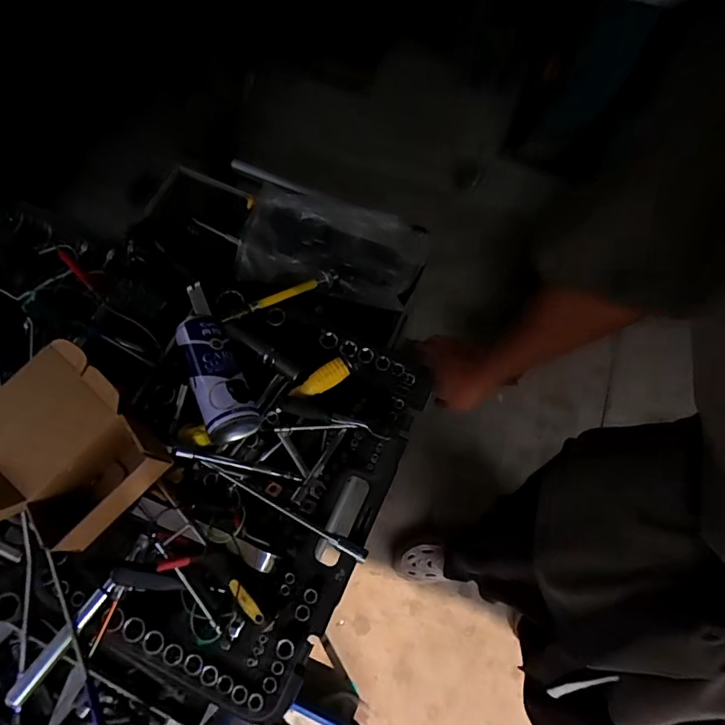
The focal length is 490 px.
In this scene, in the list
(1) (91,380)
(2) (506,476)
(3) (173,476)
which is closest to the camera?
(1) (91,380)

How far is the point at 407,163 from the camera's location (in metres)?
1.771

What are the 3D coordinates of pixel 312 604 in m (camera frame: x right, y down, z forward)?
(-0.058, 0.280, 0.573)

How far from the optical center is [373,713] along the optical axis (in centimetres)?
122.7

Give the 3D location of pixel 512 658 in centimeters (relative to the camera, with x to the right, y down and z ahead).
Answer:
(38.3, 75.7, 126.4)

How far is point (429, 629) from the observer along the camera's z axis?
1298 millimetres

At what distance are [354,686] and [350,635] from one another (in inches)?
4.48

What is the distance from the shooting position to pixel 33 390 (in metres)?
0.537

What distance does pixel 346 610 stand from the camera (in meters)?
1.293

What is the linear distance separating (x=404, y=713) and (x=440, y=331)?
1063mm

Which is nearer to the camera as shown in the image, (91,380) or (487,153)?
(91,380)

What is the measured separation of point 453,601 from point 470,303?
34.66 inches

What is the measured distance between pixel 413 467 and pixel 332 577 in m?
0.859

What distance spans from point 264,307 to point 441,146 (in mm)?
1328

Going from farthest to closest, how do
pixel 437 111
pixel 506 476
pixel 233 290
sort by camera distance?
1. pixel 437 111
2. pixel 506 476
3. pixel 233 290

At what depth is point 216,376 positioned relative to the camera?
0.579 metres

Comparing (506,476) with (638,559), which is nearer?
(638,559)

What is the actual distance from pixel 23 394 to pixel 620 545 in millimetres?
612

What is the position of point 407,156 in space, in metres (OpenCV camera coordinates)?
(0.160, -0.732, 1.757)

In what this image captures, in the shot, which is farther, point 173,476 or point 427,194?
point 427,194

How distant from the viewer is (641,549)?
0.409 meters

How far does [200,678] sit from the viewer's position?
549 millimetres

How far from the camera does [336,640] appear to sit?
1.280 metres
